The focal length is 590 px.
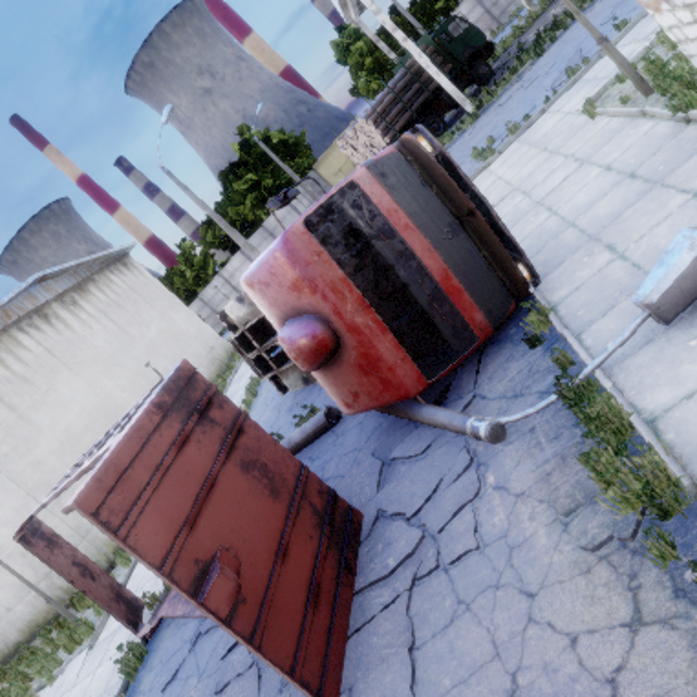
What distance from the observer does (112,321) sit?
24.8 meters

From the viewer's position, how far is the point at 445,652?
5117 mm

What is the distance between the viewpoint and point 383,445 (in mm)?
8971

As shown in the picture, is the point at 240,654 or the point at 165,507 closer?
the point at 165,507

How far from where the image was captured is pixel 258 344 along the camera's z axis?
1418 centimetres

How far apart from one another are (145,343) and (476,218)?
66.8ft

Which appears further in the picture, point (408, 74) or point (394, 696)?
point (408, 74)

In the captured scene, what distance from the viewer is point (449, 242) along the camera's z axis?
8.14 m

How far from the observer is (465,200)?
27.7 ft

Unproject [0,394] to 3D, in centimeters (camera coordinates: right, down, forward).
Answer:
(-1122, 147, 1745)

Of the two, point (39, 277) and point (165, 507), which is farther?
point (39, 277)

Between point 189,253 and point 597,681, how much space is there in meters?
48.1

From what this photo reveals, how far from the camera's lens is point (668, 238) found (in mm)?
7278

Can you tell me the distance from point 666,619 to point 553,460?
200cm

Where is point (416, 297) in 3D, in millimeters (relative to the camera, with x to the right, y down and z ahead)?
(895, -732, 8489)

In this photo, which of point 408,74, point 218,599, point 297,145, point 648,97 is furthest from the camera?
point 297,145

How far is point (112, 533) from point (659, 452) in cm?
436

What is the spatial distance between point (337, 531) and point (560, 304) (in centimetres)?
408

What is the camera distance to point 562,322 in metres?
7.65

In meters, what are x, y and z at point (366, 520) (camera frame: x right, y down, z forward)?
(0.18, 2.19, 7.62)

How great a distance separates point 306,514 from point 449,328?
3207 millimetres

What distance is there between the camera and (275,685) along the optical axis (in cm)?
652

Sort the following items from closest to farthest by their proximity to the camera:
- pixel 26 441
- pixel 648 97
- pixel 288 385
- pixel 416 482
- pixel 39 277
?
pixel 416 482 < pixel 648 97 < pixel 288 385 < pixel 26 441 < pixel 39 277
